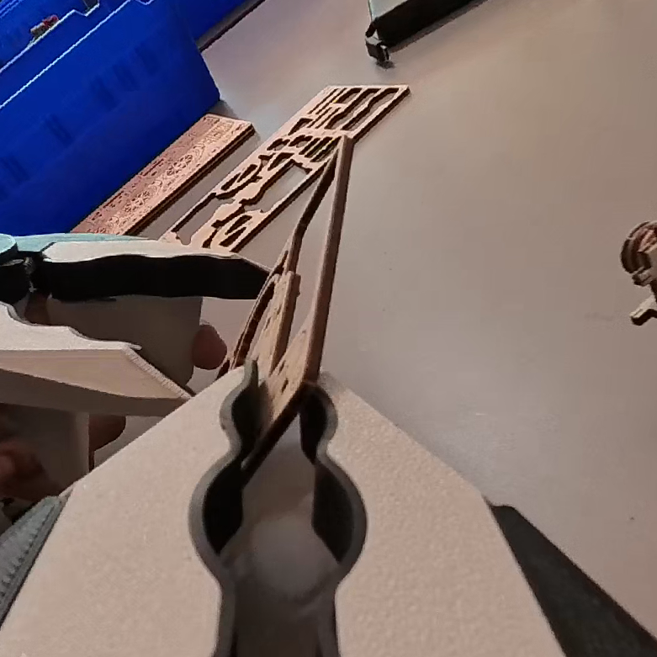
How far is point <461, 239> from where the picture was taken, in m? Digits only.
0.308
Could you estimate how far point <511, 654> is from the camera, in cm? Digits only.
7.0
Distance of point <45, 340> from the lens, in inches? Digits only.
7.6
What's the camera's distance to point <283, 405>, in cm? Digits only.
12.5
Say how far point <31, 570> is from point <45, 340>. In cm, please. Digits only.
12.6
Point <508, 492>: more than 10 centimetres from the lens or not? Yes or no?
Yes
